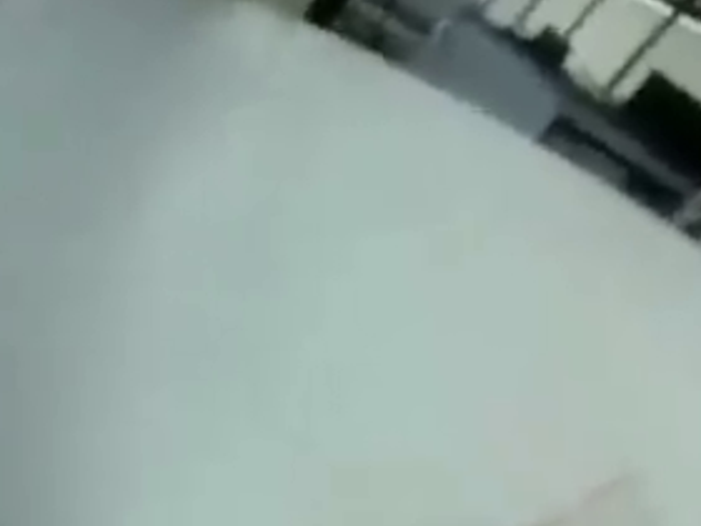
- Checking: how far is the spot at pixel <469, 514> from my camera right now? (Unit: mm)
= 130
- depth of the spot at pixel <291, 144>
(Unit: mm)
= 261
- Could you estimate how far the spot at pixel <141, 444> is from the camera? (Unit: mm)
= 107
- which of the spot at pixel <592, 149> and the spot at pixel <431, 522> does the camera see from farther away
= spot at pixel <592, 149>
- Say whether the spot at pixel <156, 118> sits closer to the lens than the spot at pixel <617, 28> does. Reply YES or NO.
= YES.
